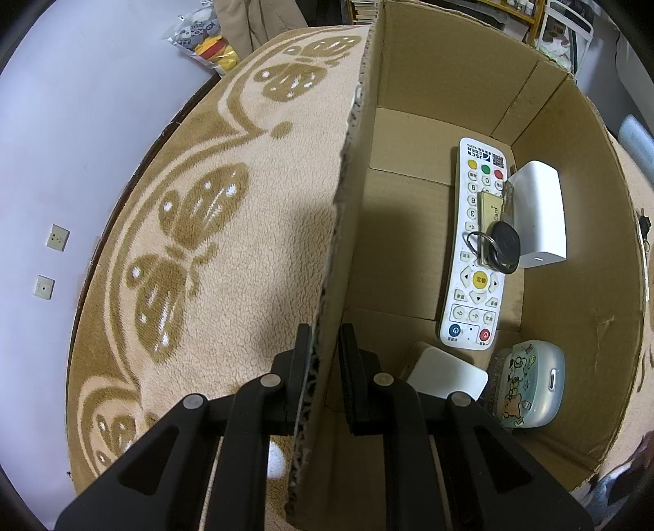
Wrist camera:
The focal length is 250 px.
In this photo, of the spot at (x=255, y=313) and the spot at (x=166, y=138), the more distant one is the spot at (x=166, y=138).
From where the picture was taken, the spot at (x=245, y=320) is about 17.0 cm away.
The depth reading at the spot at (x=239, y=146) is 22.0 cm.
